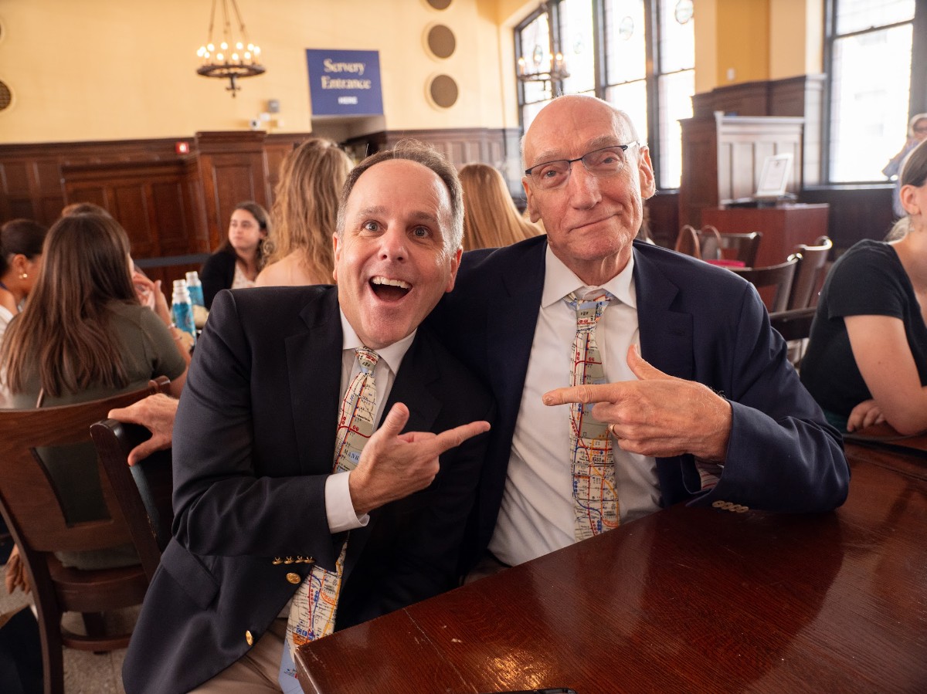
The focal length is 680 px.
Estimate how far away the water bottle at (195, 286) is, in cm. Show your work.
Edges: (191, 271), (198, 305)
True size ≈ 18.8 cm
Size in the image = √((198 - 191)² + (305 - 271)²) = 35 px
Distance from the camera = focal length × true size / size in the image = 680 × 18.8 / 35 = 365.3 cm
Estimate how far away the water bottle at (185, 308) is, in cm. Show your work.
Edges: (182, 279), (193, 345)
True size ≈ 30.3 cm
Size in the image = √((193 - 182)² + (345 - 279)²) = 67 px
Distance from the camera = focal length × true size / size in the image = 680 × 30.3 / 67 = 307.5 cm
